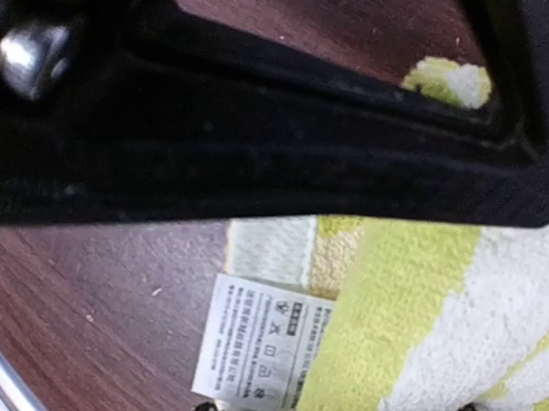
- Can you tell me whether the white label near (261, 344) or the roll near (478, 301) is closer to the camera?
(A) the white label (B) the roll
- (B) the roll
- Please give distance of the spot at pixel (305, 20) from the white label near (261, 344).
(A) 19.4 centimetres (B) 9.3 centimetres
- (B) 9.3 centimetres
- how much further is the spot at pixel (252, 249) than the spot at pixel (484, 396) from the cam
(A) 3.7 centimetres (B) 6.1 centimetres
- (A) 3.7 centimetres
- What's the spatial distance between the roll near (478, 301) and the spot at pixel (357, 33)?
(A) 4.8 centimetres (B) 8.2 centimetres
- (B) 8.2 centimetres
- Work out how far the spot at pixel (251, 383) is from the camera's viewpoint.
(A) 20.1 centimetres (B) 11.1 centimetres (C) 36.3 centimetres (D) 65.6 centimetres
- (B) 11.1 centimetres
